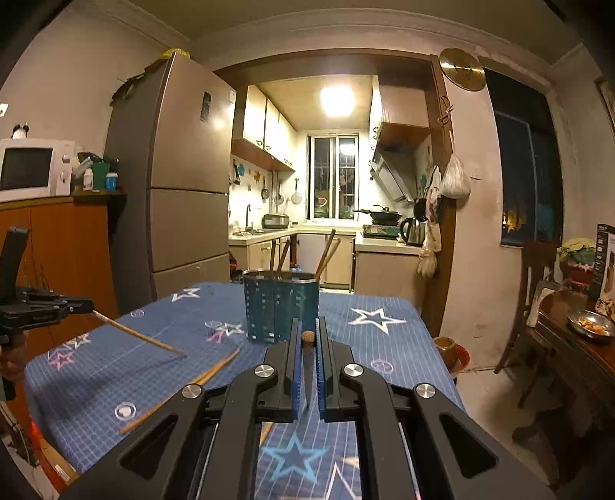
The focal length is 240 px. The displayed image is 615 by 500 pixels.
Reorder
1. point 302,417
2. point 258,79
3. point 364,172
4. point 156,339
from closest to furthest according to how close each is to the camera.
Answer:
point 302,417 < point 156,339 < point 258,79 < point 364,172

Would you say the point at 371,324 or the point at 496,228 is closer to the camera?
the point at 371,324

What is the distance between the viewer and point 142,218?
2.655 feet

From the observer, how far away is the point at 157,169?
776 mm

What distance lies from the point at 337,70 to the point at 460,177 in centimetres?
113.5

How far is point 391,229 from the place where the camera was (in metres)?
2.012

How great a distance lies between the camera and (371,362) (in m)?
0.390

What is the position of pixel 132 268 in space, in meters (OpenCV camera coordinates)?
(-0.808, 0.029, 0.880)

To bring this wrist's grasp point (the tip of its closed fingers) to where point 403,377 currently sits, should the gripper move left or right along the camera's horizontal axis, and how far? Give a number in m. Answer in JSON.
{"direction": "right", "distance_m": 0.159}

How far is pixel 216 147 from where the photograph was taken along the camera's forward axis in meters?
1.112

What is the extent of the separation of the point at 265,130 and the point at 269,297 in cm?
228.9

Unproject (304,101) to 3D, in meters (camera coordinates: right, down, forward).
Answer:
(-0.022, -1.860, 2.296)

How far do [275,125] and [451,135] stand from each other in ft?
6.611

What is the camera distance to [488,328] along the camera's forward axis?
3.900ft

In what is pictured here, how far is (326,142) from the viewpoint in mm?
3350

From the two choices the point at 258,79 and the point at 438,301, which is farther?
the point at 258,79

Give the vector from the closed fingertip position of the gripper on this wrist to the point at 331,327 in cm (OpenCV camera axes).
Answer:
(5.8, 11.6, 40.7)

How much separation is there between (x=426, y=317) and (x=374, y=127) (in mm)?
1578

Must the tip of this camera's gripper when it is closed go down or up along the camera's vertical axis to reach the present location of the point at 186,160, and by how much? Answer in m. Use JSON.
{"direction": "up", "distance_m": 0.504}

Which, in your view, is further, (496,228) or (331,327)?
(496,228)

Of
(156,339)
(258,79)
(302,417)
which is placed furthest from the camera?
(258,79)

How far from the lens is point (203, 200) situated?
109.3 centimetres

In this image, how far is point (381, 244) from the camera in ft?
5.371

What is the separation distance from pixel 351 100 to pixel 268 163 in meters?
1.292

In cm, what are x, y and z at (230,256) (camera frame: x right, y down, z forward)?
(-58.9, -4.4, 178.0)

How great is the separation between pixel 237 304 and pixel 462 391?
56.35 inches

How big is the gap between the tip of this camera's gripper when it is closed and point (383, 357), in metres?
0.342
